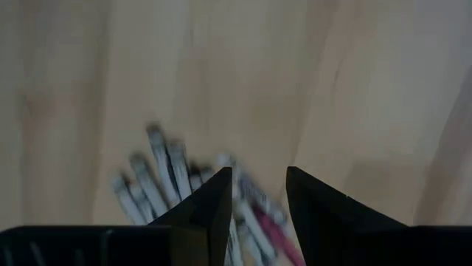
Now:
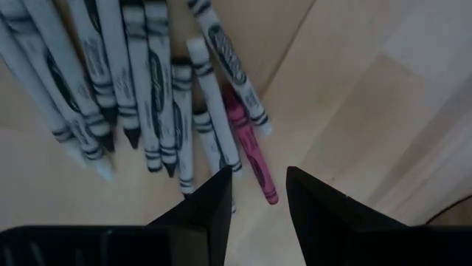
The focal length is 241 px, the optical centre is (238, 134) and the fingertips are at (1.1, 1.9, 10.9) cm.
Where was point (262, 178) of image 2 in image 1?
[296, 265]
